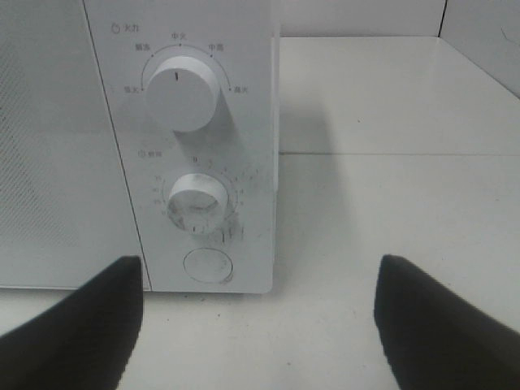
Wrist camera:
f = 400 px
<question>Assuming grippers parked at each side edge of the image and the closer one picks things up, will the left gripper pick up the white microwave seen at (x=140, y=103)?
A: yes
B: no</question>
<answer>A</answer>
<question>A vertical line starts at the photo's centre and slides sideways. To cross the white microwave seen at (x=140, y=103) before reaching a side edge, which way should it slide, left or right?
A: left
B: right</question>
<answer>A</answer>
